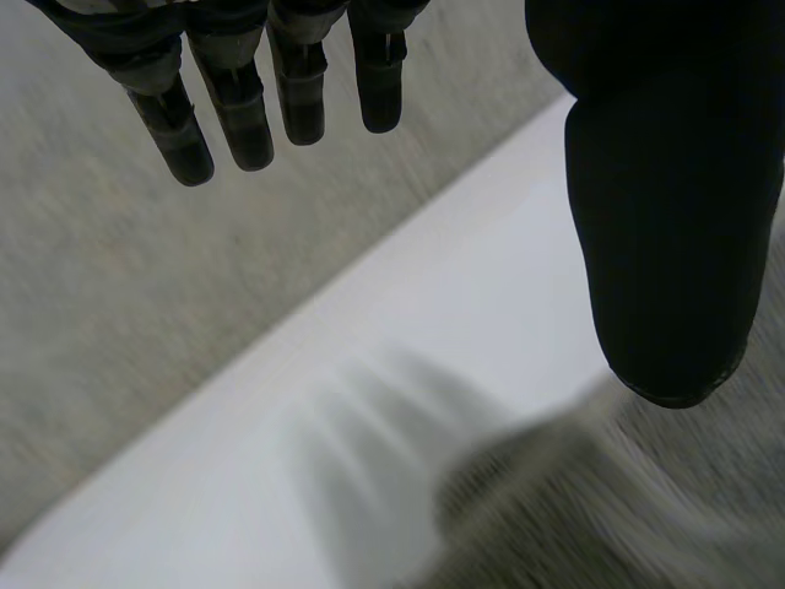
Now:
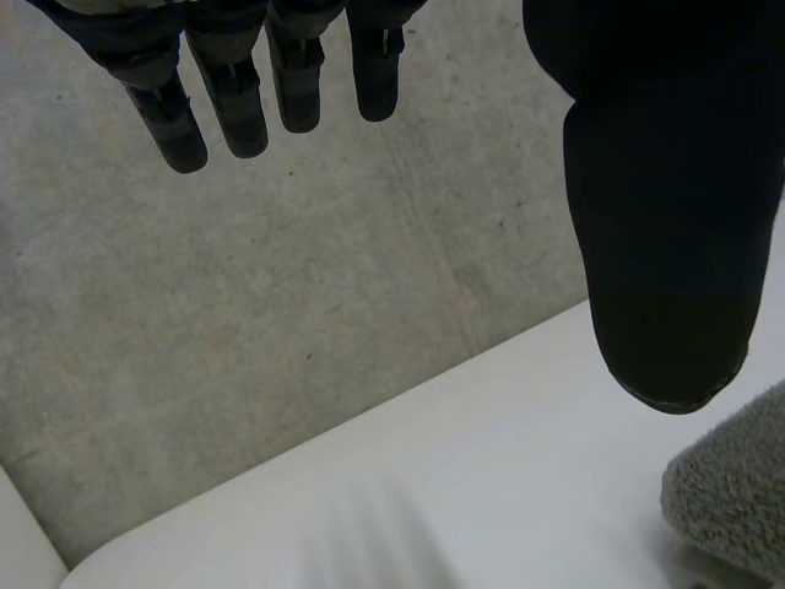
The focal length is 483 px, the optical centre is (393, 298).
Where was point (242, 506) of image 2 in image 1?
[199, 425]
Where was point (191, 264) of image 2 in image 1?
[45, 142]
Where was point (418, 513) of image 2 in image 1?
[428, 354]
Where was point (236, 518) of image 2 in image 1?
[196, 438]
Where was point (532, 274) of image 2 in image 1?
[473, 103]
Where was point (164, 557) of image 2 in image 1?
[116, 506]
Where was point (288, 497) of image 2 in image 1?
[255, 397]
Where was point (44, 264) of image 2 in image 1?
out of view
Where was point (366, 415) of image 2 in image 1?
[321, 296]
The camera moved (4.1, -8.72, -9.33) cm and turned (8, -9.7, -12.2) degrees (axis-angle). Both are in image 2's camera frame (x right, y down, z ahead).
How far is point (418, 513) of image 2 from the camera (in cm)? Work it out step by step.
Match in image 1: (428, 354)
Lens distortion: small
Without the rotation = (428, 354) rotated by (-8, 9.7, 12.2) degrees = (493, 441)
Parallax in x = 493 − 418 = 75 px
Pixels from centre = 493 − 393 = 100 px
Depth = (focal length × move right − pixels from centre × move ahead) ÷ parallax = (483 × 4.1 − 100 × (-9.33)) ÷ 75 = (1980.3 − (-933)) ÷ 75 = 2913.3 ÷ 75 = 38.8 cm
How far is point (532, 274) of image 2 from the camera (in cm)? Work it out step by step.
Match in image 1: (473, 103)
Lens distortion: small
Without the rotation = (473, 103) rotated by (-8, 9.7, 12.2) degrees = (588, 200)
Parallax in y = 200 − 274 = -74 px
Pixels from centre = 200 − 298 = -98 px
Depth = (focal length × move down − pixels from centre × move ahead) ÷ parallax = (483 × (-8.72) − (-98) × (-9.33)) ÷ (-74) = (-4211.76 − 914.34) ÷ (-74) = -5126.1 ÷ (-74) = 69.3 cm
